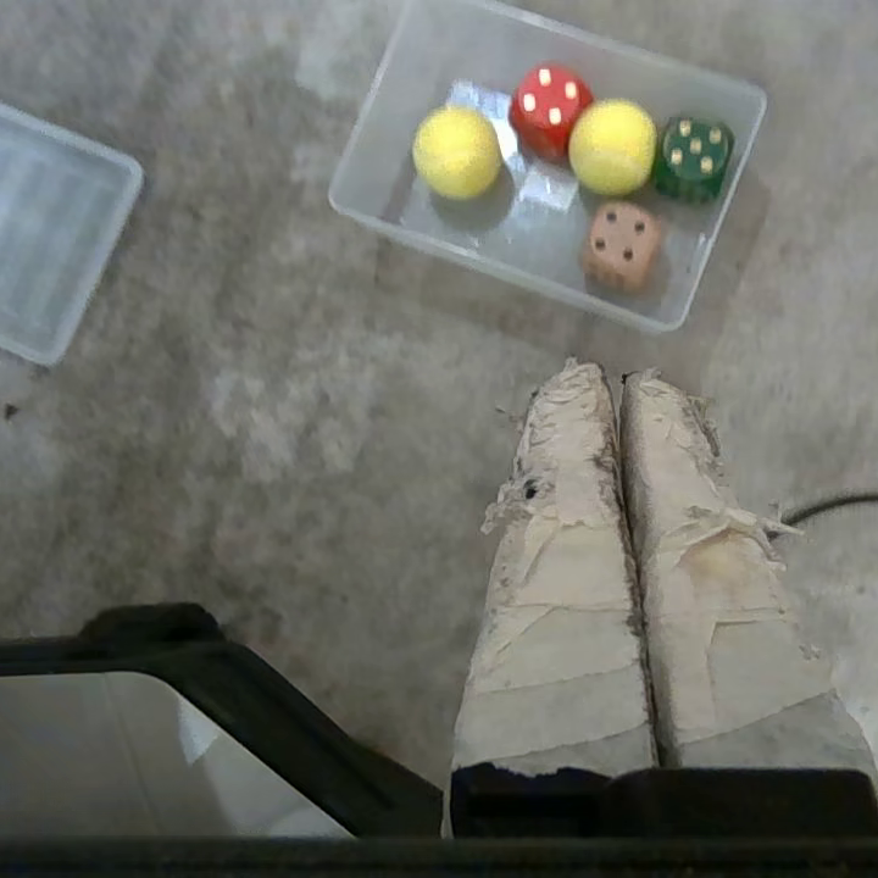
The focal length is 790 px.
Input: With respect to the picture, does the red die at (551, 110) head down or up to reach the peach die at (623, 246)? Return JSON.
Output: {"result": "down"}
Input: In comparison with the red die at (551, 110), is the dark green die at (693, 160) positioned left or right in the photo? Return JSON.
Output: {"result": "right"}
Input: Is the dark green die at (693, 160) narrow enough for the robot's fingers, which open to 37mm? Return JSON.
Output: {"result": false}
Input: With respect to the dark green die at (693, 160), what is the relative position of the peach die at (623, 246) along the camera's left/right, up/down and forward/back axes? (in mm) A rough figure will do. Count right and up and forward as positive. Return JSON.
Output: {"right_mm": -49, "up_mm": -61, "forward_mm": 0}
